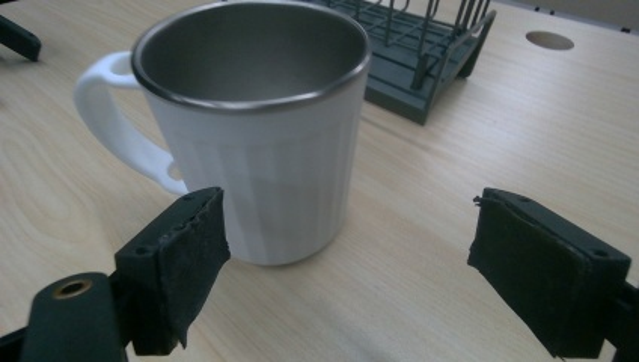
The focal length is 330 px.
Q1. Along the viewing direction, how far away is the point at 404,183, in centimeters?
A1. 21.4 cm

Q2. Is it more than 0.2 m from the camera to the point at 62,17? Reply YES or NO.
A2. YES

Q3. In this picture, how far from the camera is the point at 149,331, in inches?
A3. 2.5 in

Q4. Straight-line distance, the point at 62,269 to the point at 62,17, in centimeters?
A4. 36.4 cm

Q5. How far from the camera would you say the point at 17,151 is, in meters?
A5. 0.228 m

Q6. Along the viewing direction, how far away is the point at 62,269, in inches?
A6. 6.6 in

